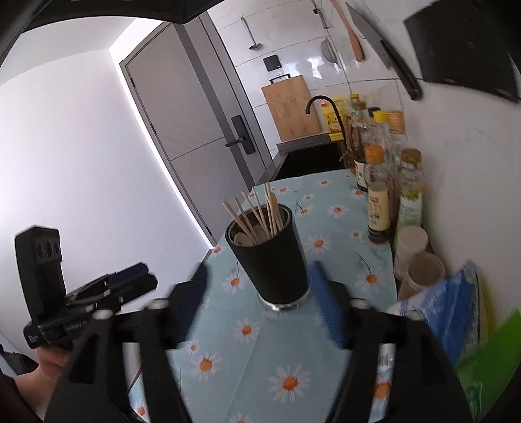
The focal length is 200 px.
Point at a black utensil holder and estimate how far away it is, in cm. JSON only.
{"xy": [274, 265], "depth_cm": 27.9}
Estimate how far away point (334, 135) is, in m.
1.00
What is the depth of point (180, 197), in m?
1.76
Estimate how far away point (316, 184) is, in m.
0.68
